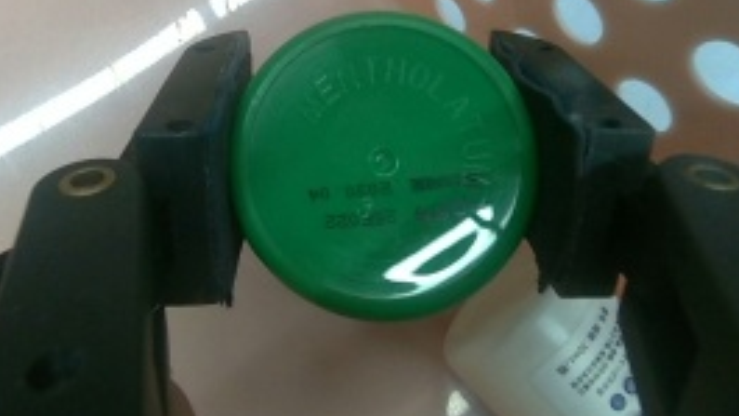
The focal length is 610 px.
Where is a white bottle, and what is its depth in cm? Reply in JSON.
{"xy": [531, 344], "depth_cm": 9.8}
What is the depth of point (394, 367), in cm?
12.4
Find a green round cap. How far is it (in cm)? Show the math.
Position in the image: (383, 163)
Endpoints: (383, 12), (383, 316)
Apparent span = 316 - 12 = 304 px
Physical span ≈ 3.6 cm
Distance from the camera = focal length · physical span / apparent span = 610 · 3.6 / 304 = 7.2 cm
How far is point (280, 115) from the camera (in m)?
0.074
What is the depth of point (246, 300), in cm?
12.4
